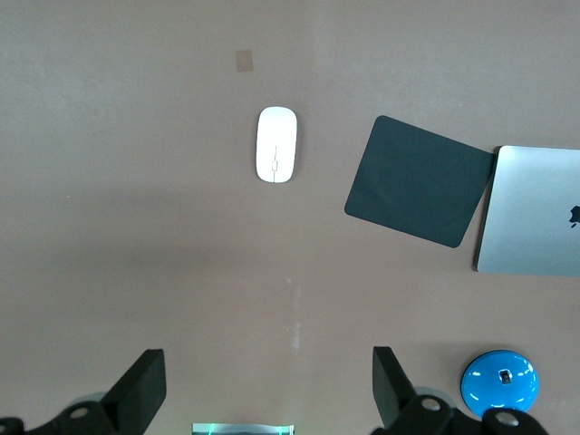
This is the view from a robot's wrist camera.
Prompt: Compute the norm of the vector from point (29, 63) to point (406, 262). Report lengths in centimetres. Return JSON.
Response: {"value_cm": 65.1}

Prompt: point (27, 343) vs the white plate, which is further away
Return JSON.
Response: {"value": null}

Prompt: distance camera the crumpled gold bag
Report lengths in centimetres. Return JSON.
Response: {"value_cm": null}

Prompt: Give a pixel on a mouse, and its distance along the optical axis in centimetres. Return JSON.
Response: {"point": [275, 144], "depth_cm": 52.3}

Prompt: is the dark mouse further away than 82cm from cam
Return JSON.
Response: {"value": null}

Prompt: From the camera, how far is point (459, 168) in centimetres? Return JSON.
Response: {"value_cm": 55.4}

